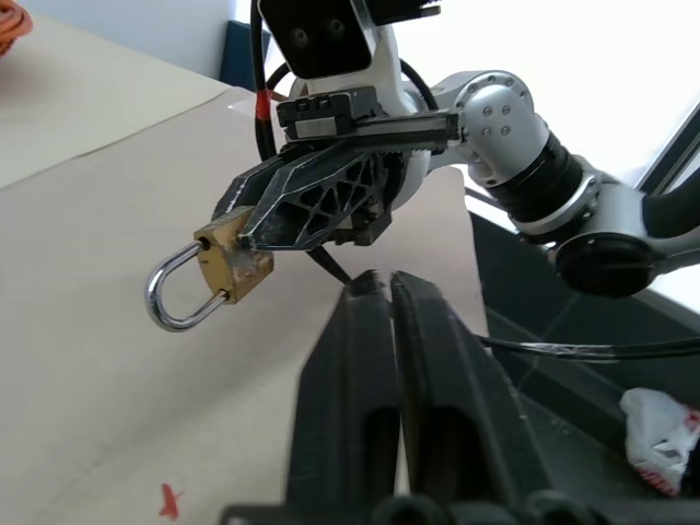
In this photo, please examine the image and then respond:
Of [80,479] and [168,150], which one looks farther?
[168,150]

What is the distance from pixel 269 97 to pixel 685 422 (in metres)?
1.172

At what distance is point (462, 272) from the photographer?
38.0 centimetres

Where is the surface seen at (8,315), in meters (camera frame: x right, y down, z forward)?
(-0.174, 0.026, 0.215)

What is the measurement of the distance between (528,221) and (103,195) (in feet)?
1.039

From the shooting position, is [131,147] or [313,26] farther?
[131,147]

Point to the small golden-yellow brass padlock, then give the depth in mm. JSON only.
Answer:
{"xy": [234, 258], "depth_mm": 120}

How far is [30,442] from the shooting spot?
171mm

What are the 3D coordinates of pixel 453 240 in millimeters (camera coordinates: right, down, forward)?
(103, -24, 429)

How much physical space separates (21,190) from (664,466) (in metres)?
1.165

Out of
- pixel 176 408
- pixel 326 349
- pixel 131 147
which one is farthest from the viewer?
pixel 131 147

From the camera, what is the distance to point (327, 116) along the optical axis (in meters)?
0.169

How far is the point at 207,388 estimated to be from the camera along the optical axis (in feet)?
0.723

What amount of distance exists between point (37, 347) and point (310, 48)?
0.190 m

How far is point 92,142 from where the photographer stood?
0.382 meters

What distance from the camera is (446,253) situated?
40.4 cm

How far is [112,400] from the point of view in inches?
7.75

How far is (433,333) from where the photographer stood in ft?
0.239
